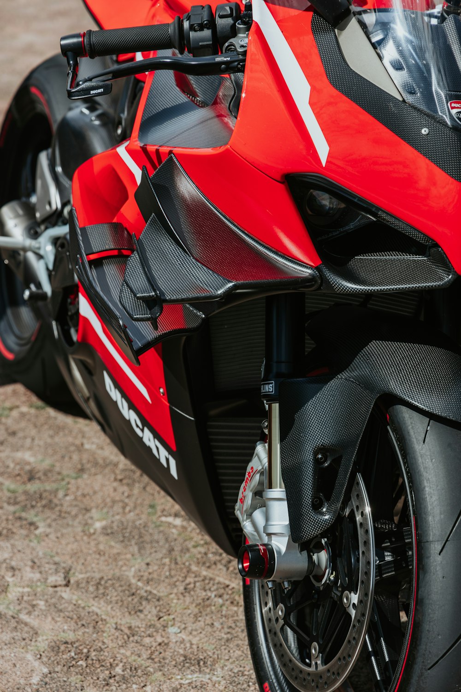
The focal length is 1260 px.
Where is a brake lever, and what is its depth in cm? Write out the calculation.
Location: (149, 66)
Endpoints: (67, 81), (244, 59)
Span in pixels = sqrt((244 - 67)**2 + (81 - 59)**2) = 178 px
Real span ~ 22.2 cm
Depth = focal length * real span / span in pixels = 1260 * 22.2 / 178 = 157.1 cm
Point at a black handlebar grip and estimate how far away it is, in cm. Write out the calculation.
Location: (132, 39)
Endpoints: (85, 44), (180, 34)
Span in pixels = sqrt((180 - 85)**2 + (44 - 34)**2) = 96 px
Real span ~ 12.5 cm
Depth = focal length * real span / span in pixels = 1260 * 12.5 / 96 = 164.1 cm
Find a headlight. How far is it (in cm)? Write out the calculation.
Location: (365, 242)
Endpoints: (286, 180), (439, 286)
Span in pixels = sqrt((439 - 286)**2 + (286 - 180)**2) = 186 px
Real span ~ 22.9 cm
Depth = focal length * real span / span in pixels = 1260 * 22.9 / 186 = 155.1 cm
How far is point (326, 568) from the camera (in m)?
1.702
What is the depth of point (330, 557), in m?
1.697
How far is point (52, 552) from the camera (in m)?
2.347
